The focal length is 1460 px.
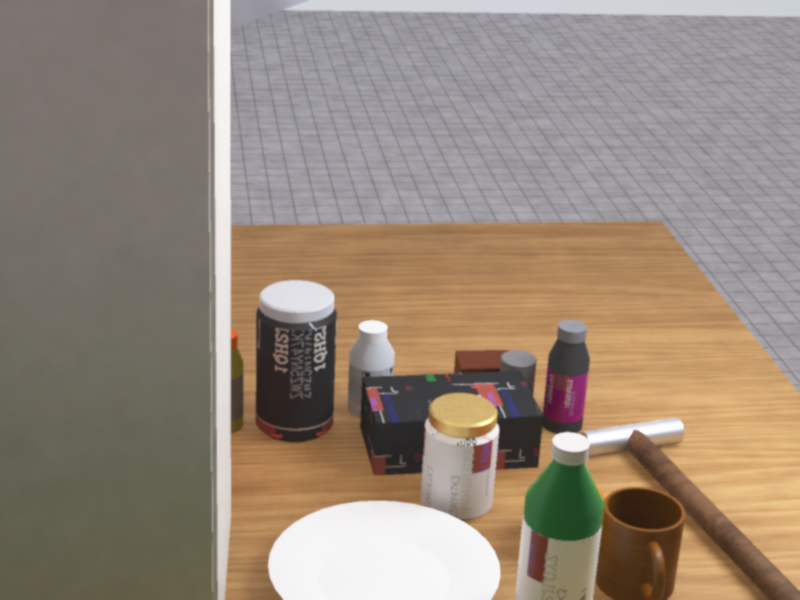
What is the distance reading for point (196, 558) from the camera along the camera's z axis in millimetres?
1107

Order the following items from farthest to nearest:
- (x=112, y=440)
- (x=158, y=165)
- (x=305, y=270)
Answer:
(x=305, y=270)
(x=112, y=440)
(x=158, y=165)

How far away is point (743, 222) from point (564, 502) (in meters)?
2.85

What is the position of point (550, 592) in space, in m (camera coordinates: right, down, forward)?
(0.124, 0.241, 1.202)

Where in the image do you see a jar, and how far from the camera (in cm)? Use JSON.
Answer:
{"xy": [295, 361], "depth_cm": 146.5}

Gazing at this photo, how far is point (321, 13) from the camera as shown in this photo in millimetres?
5729

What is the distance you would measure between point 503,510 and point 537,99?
11.574 ft

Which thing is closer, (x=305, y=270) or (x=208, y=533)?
(x=208, y=533)

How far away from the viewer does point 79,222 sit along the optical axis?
986mm

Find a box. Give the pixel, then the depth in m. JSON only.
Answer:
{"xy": [407, 416], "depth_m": 1.447}

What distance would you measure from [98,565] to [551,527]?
1.176 ft

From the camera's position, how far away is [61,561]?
110.0cm

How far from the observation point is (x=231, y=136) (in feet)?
14.20

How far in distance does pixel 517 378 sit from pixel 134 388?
0.58 metres

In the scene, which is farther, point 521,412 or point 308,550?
point 521,412

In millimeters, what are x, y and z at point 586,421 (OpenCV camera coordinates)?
(202, 132, 1581)

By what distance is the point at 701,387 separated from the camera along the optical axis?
65.59 inches

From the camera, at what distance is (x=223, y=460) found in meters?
1.20

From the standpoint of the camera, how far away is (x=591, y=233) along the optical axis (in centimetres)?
207.8
